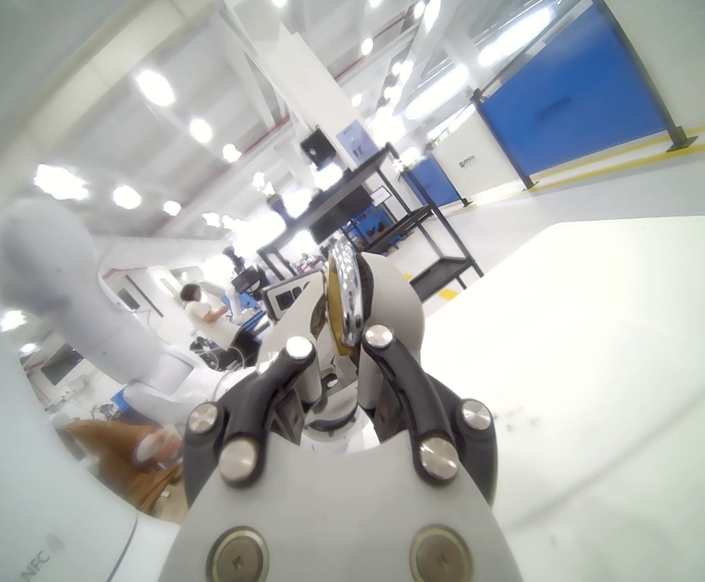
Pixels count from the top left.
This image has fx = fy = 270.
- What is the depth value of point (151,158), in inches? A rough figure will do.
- about 154in
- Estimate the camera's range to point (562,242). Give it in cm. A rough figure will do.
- about 51cm
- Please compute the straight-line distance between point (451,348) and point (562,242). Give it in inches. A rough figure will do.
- about 12in
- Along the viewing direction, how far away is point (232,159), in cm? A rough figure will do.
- about 502cm
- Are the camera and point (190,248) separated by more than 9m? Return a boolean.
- false
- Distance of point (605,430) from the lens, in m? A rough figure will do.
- about 0.22m
